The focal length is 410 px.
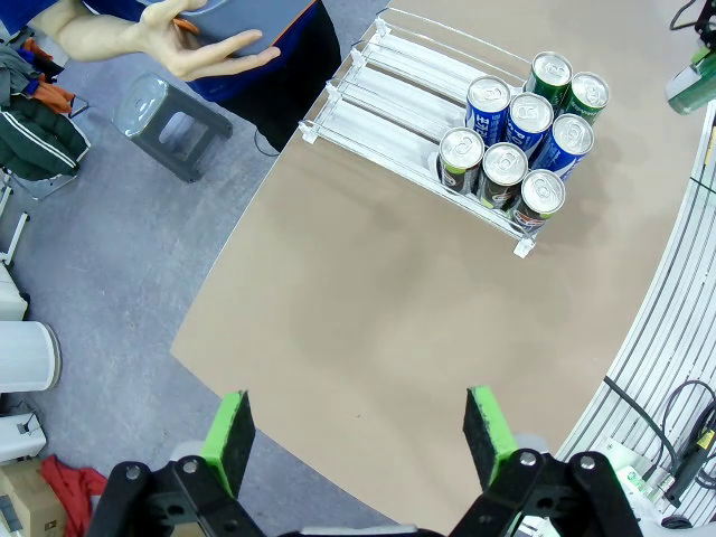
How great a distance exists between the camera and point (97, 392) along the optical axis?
1.648m

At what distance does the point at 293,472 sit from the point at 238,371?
1019 mm

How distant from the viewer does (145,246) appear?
1.670 meters

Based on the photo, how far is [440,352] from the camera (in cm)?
53.5

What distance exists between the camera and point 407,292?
55.2cm

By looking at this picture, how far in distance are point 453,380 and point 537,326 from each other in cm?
13.8

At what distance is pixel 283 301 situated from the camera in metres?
0.587

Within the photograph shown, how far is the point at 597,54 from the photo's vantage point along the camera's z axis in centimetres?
52.1

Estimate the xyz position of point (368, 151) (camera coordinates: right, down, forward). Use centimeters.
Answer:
(1.4, -17.7, 57.9)

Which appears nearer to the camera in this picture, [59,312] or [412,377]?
[412,377]

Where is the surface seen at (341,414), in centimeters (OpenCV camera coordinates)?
(-2.5, 20.6, 55.3)

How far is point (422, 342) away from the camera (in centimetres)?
54.1

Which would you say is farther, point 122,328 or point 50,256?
point 50,256

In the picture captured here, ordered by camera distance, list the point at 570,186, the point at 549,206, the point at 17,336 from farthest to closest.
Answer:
1. the point at 17,336
2. the point at 570,186
3. the point at 549,206

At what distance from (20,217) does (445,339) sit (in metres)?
2.765

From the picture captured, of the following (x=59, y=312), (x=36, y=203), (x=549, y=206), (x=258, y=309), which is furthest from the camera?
(x=36, y=203)

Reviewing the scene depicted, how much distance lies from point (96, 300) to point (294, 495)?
1321 mm

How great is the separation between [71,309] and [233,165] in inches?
46.96

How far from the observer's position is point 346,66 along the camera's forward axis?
598 millimetres

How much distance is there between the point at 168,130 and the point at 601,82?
1824mm

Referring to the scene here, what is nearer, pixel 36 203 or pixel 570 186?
pixel 570 186

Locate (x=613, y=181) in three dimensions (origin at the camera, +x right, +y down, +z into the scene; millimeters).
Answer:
(378, -133, 504)

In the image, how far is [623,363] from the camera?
59.1 cm
